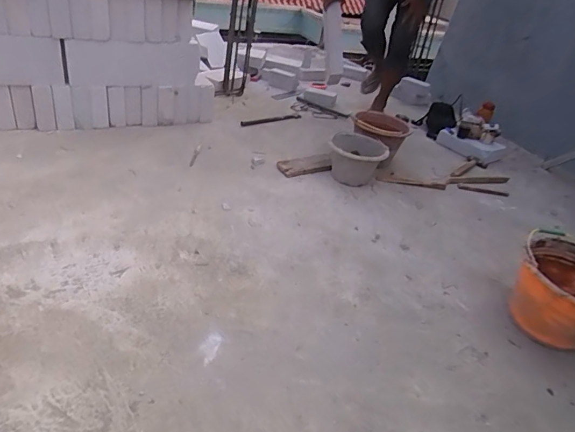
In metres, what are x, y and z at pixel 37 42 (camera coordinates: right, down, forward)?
(-0.958, -0.664, 1.570)

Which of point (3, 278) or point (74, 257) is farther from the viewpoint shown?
point (74, 257)

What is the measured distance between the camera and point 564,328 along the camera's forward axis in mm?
1057

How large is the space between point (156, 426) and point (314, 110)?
1.869m

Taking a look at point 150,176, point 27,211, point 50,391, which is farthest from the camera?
point 150,176

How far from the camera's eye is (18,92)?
64.43 inches

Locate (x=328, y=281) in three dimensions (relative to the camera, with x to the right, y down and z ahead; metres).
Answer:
(0.121, 0.195, 1.242)

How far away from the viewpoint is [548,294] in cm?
105.2

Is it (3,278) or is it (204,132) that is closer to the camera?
(3,278)

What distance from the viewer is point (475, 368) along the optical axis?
3.414 ft

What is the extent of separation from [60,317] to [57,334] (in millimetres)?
50

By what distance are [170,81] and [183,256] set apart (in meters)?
0.987

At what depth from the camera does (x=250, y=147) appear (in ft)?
6.177

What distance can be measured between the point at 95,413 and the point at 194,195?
84.8cm

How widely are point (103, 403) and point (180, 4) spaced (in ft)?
5.066

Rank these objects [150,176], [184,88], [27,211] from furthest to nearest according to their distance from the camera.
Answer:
[184,88]
[150,176]
[27,211]

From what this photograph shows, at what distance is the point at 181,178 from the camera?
1616 mm

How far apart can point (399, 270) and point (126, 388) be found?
0.838 metres

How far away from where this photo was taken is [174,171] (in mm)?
1657

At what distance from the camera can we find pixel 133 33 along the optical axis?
170.8cm

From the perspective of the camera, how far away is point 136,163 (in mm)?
1668

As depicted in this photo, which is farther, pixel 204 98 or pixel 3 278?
pixel 204 98

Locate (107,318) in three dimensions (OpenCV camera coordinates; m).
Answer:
(-0.445, 0.253, 1.015)
